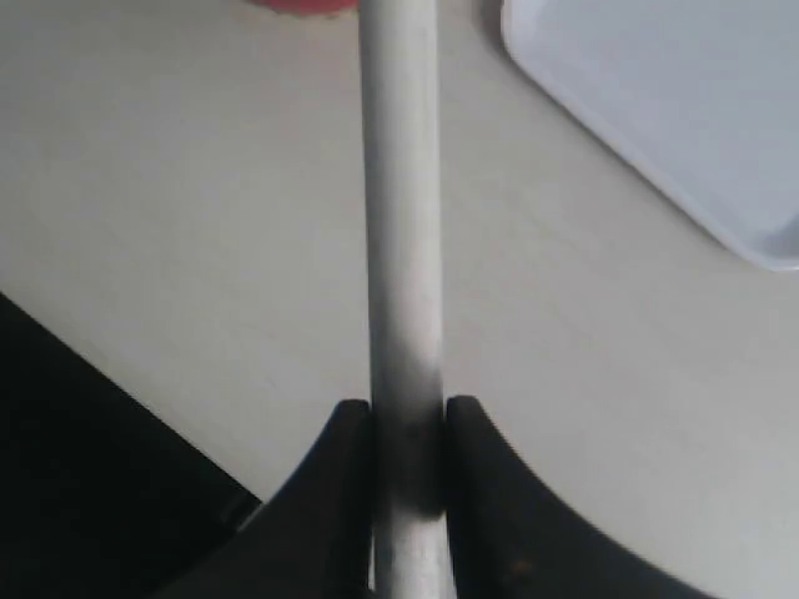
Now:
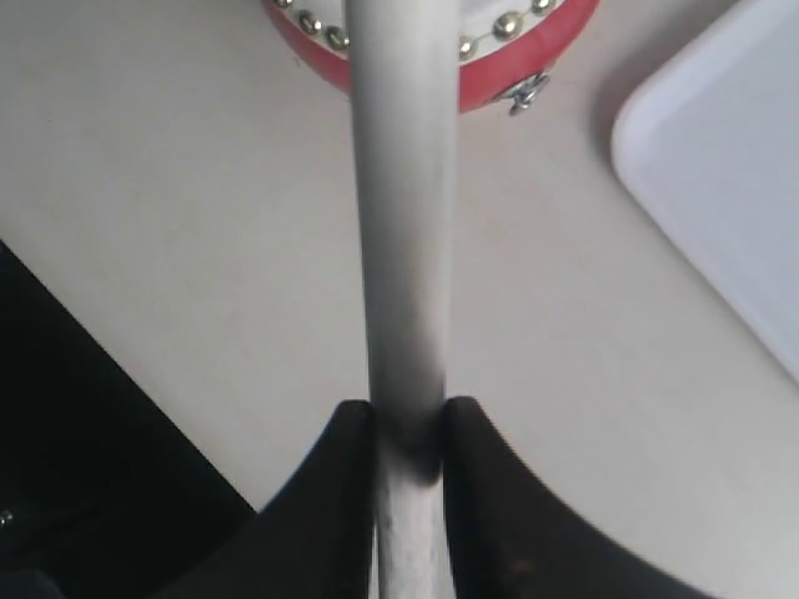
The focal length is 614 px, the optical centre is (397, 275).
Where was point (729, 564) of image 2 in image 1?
[679, 422]
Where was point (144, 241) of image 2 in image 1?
[56, 193]
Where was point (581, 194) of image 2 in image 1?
[483, 83]
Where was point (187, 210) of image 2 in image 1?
[98, 154]
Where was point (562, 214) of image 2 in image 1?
[468, 104]
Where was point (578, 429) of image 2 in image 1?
[516, 313]
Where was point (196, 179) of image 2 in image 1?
[103, 121]
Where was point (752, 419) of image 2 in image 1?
[673, 274]
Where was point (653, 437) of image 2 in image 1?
[586, 308]
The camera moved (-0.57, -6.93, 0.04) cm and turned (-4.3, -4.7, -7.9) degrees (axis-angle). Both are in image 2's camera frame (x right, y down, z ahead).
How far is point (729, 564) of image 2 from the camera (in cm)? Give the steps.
Same point in image 1: (679, 422)
Lens distortion: small
With the camera's turn undone = (679, 422) rotated by (4.3, 4.7, 7.9) degrees = (716, 421)
Shift in y = 421 − 564 = -143 px
Pixels from centre = 421 − 275 = 146 px
Depth = (focal length × move down − pixels from centre × move ahead) ÷ shift = (614 × (-6.93) − 146 × 0.04) ÷ (-143) = (-4255.02 − 5.84) ÷ (-143) = -4260.86 ÷ (-143) = 29.8 cm
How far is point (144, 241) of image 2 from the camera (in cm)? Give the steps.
Same point in image 1: (56, 193)
Lens distortion: small
With the camera's turn undone = (56, 193) rotated by (4.3, 4.7, 7.9) degrees = (131, 108)
Shift in y = 108 − 241 = -133 px
Pixels from centre = 108 − 275 = -167 px
Depth = (focal length × move down − pixels from centre × move ahead) ÷ shift = (614 × (-6.93) − (-167) × 0.04) ÷ (-133) = (-4255.02 − (-6.68)) ÷ (-133) = -4248.34 ÷ (-133) = 31.9 cm
